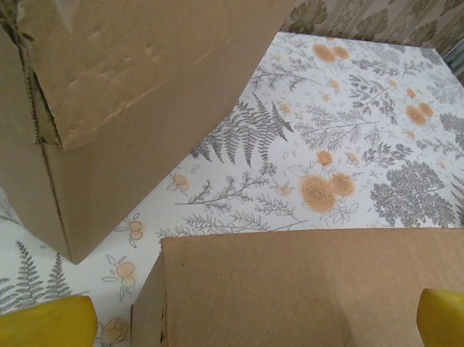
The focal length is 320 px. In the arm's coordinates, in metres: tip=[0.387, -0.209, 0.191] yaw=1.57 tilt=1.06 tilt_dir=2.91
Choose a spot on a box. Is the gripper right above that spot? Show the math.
Box: pixel (288, 309)
Spot straight below the gripper: (243, 314)
Gap right in the image ≈ 0.016 m
Gap up in the image ≈ 0.003 m
Image right, in the arm's axes = (cos(yaw), sin(yaw)) = (cos(1.57), sin(1.57)) = (0.001, 1.000)
Image up, in the arm's axes = (-sin(yaw), cos(yaw)) = (-1.000, 0.001)
Move = gap right × image right + gap up × image up = 0.016 × (0.001, 1.000) + 0.003 × (-1.000, 0.001) = (-0.003, 0.016) m
Goal = tip + move = (0.387, -0.209) + (-0.003, 0.016) = (0.384, -0.193) m
Length of the move = √((-0.003)² + 0.016²) = 0.016 m
Lined up (within 0.02 m)? 0.016 < 0.02, so yes
